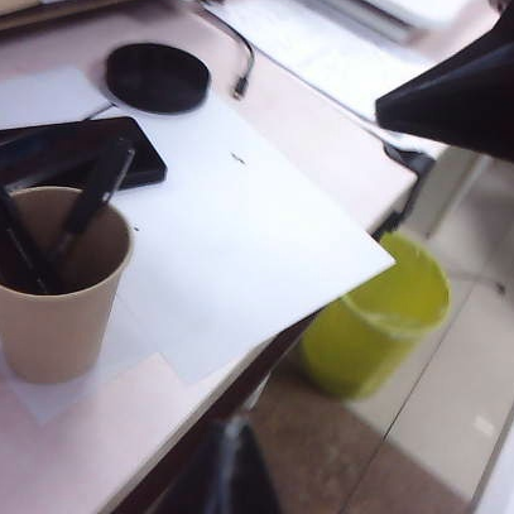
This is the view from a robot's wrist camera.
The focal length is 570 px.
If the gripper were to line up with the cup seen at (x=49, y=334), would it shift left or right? left
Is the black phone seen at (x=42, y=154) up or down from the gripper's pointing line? down
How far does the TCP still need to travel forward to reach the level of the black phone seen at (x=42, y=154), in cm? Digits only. 34.1
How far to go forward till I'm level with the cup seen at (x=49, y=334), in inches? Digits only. 6.2
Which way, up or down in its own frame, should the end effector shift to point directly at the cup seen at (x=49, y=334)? down
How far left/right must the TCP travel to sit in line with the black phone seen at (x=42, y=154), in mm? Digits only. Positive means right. -184
